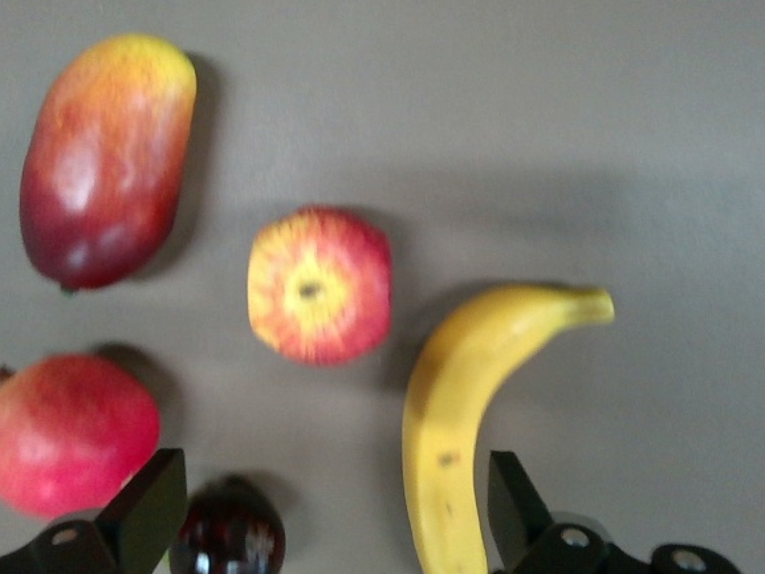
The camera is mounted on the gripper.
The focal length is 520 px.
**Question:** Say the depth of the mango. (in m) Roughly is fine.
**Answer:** 0.21m

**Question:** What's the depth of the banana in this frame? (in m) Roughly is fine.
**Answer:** 0.25m

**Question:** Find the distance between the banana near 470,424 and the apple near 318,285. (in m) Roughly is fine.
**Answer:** 0.10m

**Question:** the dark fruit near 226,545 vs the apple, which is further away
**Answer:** the dark fruit

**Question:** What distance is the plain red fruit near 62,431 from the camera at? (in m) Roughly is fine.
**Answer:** 0.23m

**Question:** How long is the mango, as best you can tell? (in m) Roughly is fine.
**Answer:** 0.11m

